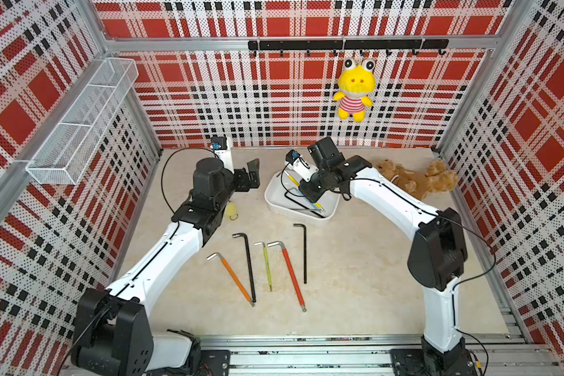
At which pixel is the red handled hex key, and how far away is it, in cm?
(291, 269), 91.0 cm
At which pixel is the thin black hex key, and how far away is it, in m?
(304, 275), 0.904 m
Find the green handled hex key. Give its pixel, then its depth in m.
(256, 243), 0.970 m
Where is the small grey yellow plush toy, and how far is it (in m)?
(232, 211), 1.025 m
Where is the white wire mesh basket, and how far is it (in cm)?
(65, 153), 70.6 cm
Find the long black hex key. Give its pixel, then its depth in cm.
(252, 288), 87.5 cm
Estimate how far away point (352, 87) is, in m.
0.943
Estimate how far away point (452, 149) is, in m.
1.224
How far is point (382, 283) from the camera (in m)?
0.905
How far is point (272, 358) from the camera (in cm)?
76.5
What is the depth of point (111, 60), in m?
0.910
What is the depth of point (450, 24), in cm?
89.2
